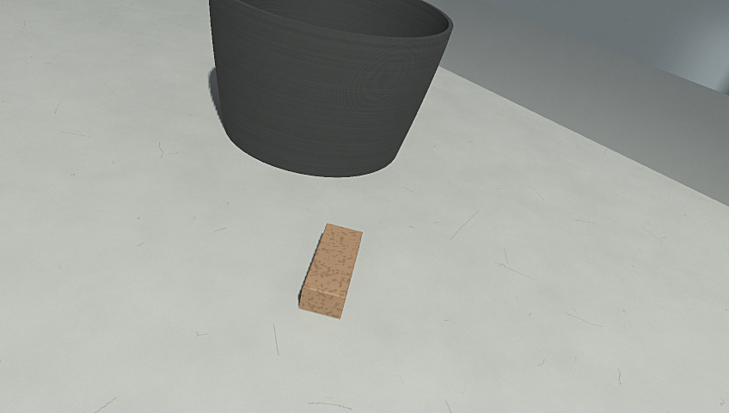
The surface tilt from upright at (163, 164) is 90°.
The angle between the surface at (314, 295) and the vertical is 1°.
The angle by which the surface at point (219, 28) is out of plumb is 6°.
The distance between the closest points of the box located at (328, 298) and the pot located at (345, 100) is 0.093m.
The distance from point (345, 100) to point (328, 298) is 0.175m.
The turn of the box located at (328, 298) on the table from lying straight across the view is 81°.
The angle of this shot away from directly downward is 57°.
